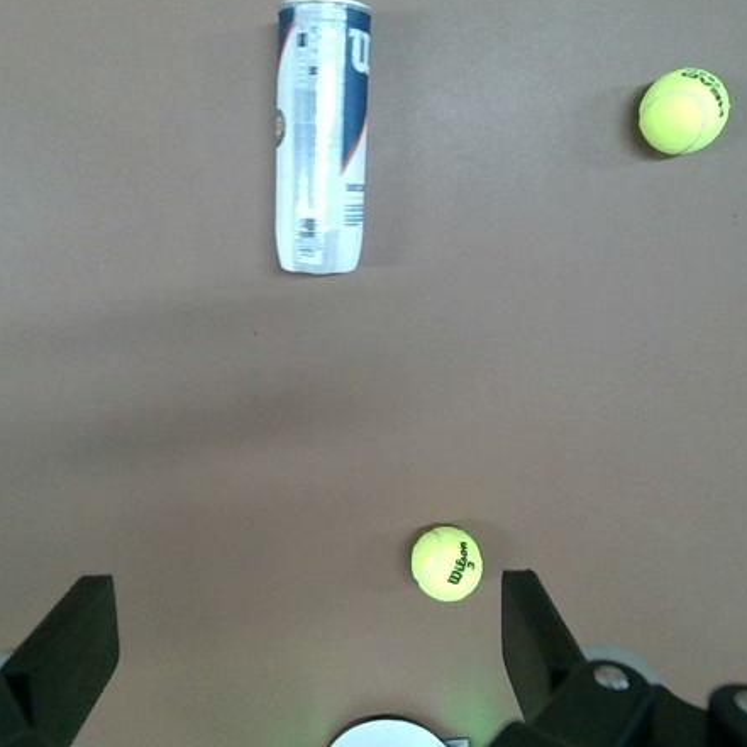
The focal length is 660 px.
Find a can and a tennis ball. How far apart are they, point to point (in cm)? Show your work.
Can: pixel (324, 31), depth: about 47.8 cm
Tennis ball: pixel (685, 104), depth: about 51.2 cm
Difference across the image: about 28.5 cm
Depth difference = 51.2 - 47.8 = 3.4 cm
Distance = sqrt(difference across the image^2 + depth difference^2) = sqrt(28.5^2 + 3.4^2) = 28.7 cm
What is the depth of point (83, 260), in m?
0.61
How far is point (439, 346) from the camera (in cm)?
62.0
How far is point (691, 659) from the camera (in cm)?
69.1
